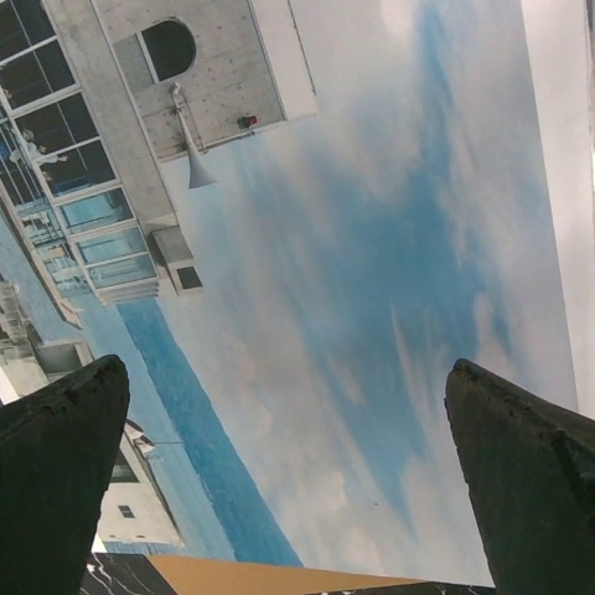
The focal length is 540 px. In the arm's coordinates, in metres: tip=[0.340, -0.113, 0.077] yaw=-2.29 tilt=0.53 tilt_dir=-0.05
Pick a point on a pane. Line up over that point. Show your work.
Pane: at (101, 210)
Where the gripper would land: (337, 288)
Error right in the picture ≈ -0.099 m
Error up in the picture ≈ 0.019 m
Picture right, in the arm's axes = (cos(yaw), sin(yaw)) = (cos(-2.29), sin(-2.29)) = (-0.659, -0.752)
Picture up, in the arm's axes = (-sin(yaw), cos(yaw)) = (0.752, -0.659)
Move = error right * picture right + error up * picture up = -0.099 * (-0.659, -0.752) + 0.019 * (0.752, -0.659) = (0.080, 0.062) m
Goal = tip + move = (0.340, -0.113) + (0.080, 0.062) = (0.420, -0.051) m
Length of the move = sqrt(0.080^2 + 0.062^2) = 0.101 m
Lined up to begin with (within 0.02 m)? 0.101 >= 0.02, so no
